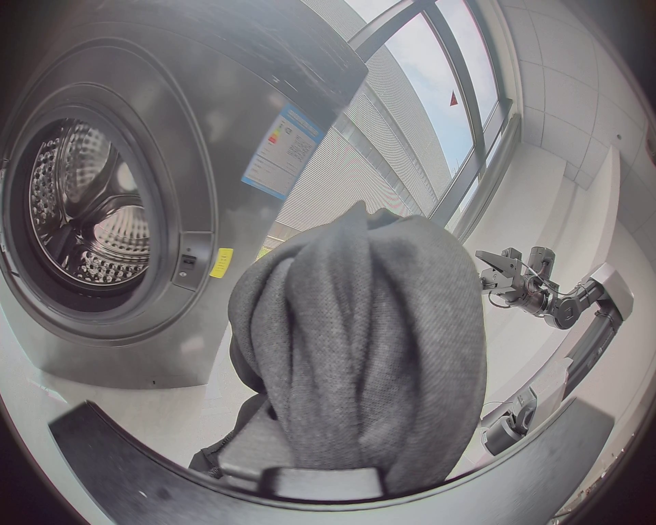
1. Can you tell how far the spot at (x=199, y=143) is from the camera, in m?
About 0.137m.
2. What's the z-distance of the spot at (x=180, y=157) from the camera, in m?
About 0.135m.
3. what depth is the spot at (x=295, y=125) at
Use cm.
About 17.5cm.
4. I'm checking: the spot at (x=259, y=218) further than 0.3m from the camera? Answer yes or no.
No.
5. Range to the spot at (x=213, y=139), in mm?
About 142mm.
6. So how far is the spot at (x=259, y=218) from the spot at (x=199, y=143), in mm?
About 116mm.
